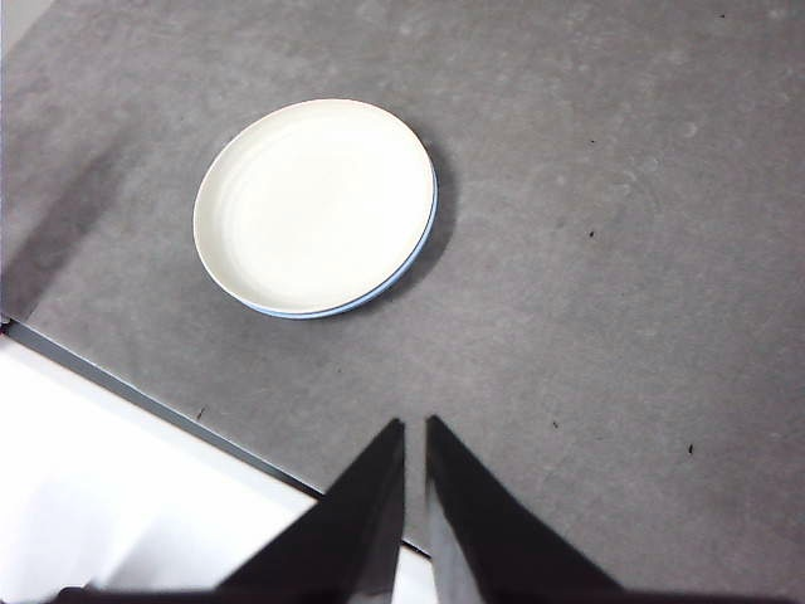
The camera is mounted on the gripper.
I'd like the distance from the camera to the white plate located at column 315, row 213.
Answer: 0.489 metres
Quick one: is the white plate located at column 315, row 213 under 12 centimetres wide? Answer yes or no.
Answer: No
